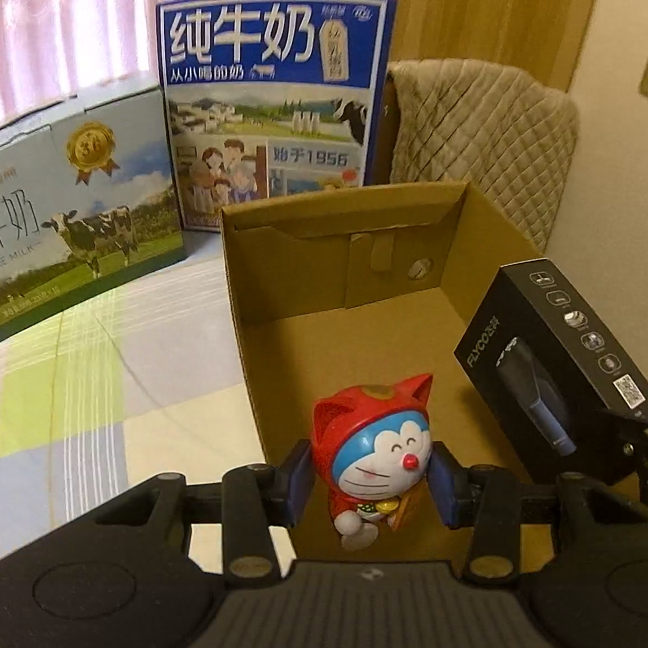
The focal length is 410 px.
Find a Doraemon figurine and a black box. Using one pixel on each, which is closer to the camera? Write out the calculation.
Doraemon figurine: at (370, 440), depth ≈ 12.9 cm
Black box: at (550, 371), depth ≈ 19.4 cm
Comparison: 12.9 < 19.4
Answer: Doraemon figurine
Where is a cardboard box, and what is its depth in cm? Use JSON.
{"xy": [61, 209], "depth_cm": 28.2}
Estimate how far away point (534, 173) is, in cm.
63.1
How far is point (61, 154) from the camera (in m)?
0.247
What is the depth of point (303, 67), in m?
0.302
